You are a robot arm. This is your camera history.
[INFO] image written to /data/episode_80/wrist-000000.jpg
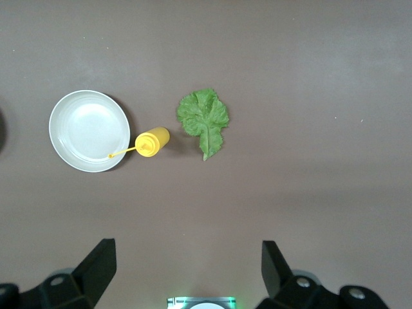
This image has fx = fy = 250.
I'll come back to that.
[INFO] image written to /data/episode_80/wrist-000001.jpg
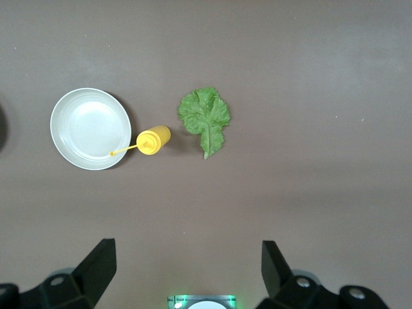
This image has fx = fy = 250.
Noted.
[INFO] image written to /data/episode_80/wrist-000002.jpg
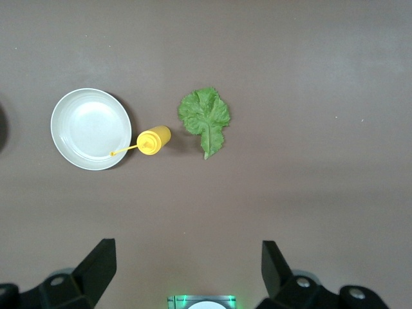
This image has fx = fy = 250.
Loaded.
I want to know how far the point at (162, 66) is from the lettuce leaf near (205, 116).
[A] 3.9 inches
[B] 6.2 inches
B
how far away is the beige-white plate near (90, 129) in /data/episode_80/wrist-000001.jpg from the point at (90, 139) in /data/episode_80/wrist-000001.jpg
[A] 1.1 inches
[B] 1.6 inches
A
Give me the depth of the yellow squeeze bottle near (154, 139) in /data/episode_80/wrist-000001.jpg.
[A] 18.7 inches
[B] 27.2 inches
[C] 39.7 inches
A
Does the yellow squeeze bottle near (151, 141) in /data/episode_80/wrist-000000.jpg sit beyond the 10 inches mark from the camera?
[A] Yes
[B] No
A
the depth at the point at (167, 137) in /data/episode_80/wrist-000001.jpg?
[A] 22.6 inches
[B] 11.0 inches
A
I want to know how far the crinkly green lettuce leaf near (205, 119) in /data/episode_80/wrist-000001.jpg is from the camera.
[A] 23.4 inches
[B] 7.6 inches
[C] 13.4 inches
A
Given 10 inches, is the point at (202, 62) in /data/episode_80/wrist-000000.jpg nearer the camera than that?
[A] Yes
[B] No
B
